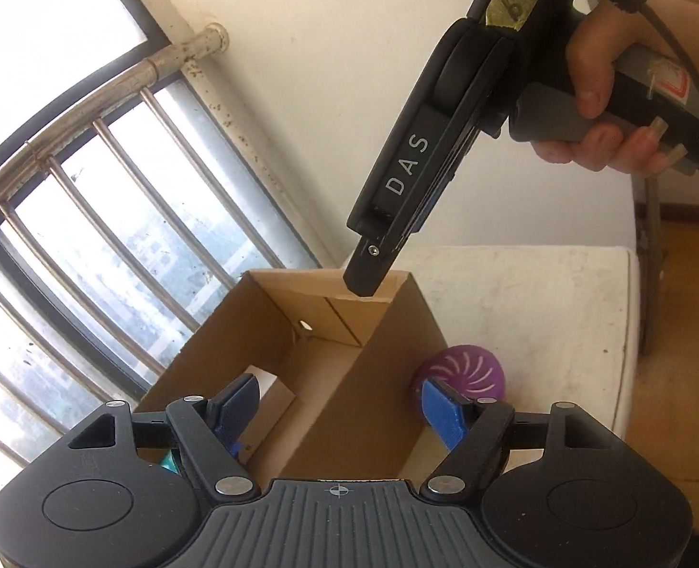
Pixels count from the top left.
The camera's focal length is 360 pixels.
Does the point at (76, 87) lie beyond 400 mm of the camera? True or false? true
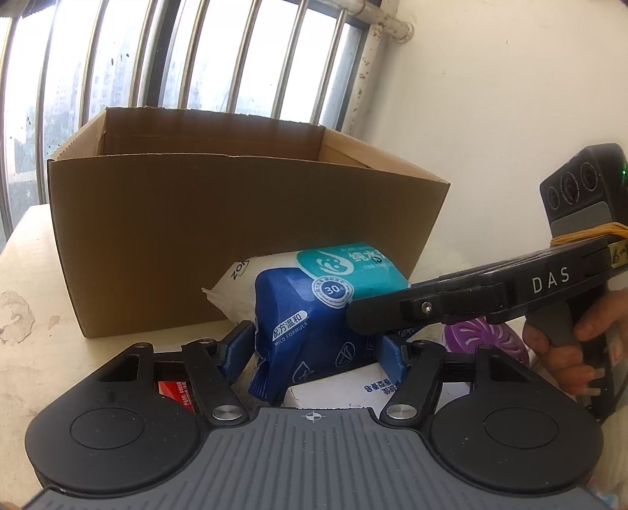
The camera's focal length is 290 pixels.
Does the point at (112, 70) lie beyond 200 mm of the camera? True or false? true
